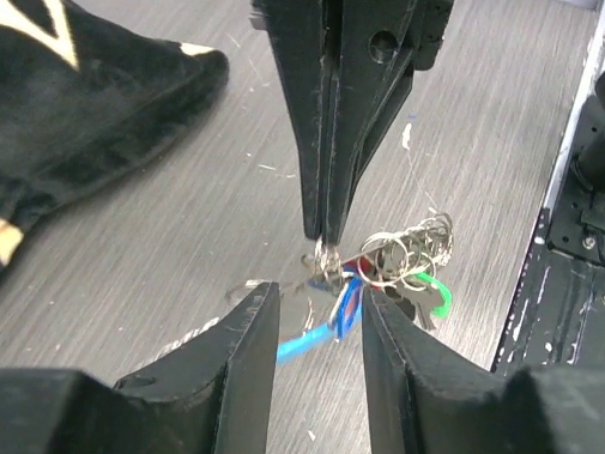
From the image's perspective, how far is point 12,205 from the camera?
0.403 metres

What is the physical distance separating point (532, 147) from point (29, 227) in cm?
49.5

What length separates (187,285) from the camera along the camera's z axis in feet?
1.413

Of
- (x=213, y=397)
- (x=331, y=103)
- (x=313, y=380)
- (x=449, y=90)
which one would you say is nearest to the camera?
(x=213, y=397)

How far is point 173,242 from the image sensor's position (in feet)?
1.478

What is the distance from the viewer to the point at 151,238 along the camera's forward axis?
1.487ft

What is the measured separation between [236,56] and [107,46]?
18.4 centimetres

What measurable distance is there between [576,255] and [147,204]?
1.355 ft

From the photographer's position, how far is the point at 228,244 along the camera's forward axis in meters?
0.447

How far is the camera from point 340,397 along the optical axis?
38.1 cm

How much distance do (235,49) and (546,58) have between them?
0.366m

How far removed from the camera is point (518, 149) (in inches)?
19.07

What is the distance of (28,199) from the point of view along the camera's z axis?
0.414 metres

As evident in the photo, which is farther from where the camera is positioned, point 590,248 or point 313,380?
point 590,248

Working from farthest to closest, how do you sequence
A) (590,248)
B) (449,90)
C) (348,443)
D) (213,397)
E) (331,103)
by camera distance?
(449,90), (590,248), (348,443), (331,103), (213,397)

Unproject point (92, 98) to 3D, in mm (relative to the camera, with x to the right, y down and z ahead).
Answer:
(-172, -105, 395)

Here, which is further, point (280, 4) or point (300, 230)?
point (300, 230)

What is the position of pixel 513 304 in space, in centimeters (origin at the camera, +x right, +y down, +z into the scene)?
(19.0, 7.0, 41.1)

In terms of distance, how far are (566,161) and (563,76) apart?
0.121 metres

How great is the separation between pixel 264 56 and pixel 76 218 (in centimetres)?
27.3

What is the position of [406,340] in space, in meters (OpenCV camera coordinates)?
(0.021, 0.023, 0.094)

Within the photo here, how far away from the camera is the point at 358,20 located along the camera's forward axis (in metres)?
0.131
